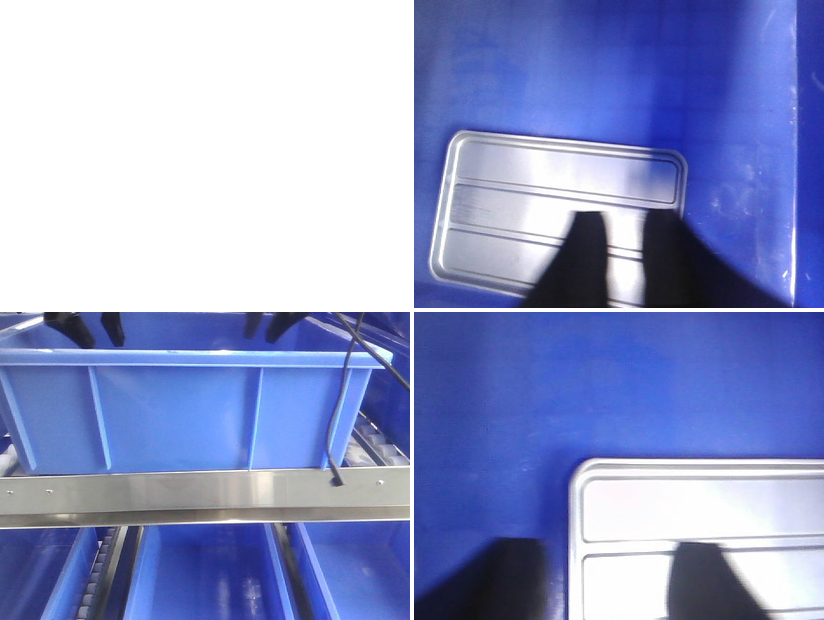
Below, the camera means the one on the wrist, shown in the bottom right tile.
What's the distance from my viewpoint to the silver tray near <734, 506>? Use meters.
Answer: 0.26 m.
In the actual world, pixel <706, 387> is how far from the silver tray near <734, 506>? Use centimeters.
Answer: 8 cm.
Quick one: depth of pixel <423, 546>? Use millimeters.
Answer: 254 mm.
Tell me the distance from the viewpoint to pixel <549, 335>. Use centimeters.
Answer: 28 cm.
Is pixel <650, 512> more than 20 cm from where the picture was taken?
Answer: Yes.
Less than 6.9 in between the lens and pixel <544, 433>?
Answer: No.
